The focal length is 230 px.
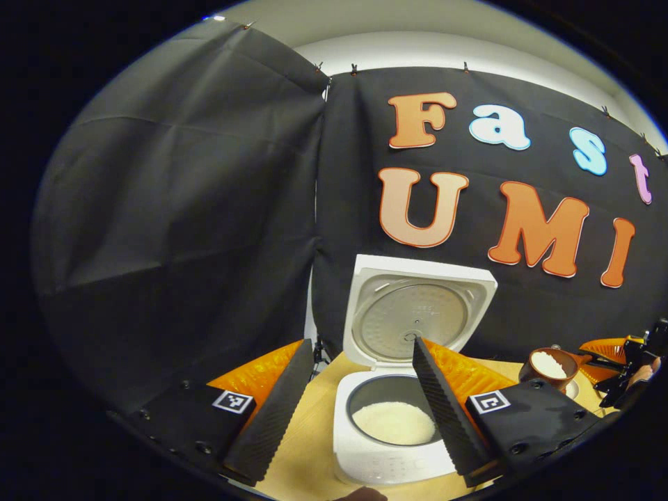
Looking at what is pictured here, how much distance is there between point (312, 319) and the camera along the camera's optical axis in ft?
3.634

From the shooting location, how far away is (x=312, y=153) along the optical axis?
0.899 metres

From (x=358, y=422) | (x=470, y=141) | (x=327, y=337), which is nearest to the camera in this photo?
(x=358, y=422)

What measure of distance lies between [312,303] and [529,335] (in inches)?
38.43

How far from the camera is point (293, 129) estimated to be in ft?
2.496

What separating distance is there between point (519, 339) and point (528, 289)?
23.2cm

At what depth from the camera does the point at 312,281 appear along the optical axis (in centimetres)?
104.0

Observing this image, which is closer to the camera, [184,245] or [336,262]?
[184,245]

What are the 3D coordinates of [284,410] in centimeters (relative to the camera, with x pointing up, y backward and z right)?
(-9.1, -8.3, -2.9)

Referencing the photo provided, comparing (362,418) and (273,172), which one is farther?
(273,172)

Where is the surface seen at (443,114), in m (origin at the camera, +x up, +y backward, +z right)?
(0.599, -0.624, 0.393)

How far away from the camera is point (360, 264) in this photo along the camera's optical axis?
29.8cm

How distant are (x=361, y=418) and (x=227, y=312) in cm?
53.0

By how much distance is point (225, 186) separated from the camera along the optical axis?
567 millimetres

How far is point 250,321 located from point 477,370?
0.788 metres

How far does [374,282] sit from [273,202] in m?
0.585

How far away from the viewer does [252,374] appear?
99 mm

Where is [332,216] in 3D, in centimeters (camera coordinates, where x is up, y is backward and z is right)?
(16.8, -95.0, -0.6)

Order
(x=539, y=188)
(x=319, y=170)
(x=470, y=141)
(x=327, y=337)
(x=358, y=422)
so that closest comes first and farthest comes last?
(x=358, y=422)
(x=539, y=188)
(x=470, y=141)
(x=319, y=170)
(x=327, y=337)

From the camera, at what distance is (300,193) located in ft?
2.883

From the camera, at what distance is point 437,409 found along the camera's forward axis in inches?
2.97

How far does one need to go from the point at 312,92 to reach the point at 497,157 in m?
0.858

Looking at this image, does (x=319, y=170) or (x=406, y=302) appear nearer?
(x=406, y=302)
